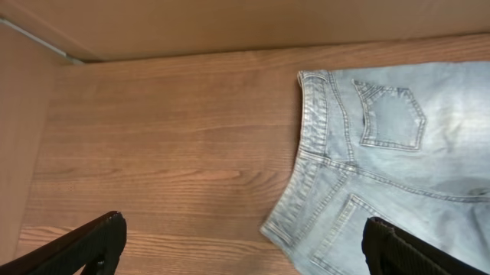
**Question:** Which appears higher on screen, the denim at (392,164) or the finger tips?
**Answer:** the denim at (392,164)

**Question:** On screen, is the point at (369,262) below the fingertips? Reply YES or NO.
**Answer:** YES

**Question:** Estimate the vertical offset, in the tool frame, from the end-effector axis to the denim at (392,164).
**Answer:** 15.6 cm down

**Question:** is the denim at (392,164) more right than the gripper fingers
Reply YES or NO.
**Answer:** YES

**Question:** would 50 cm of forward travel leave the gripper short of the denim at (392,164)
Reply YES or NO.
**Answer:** NO

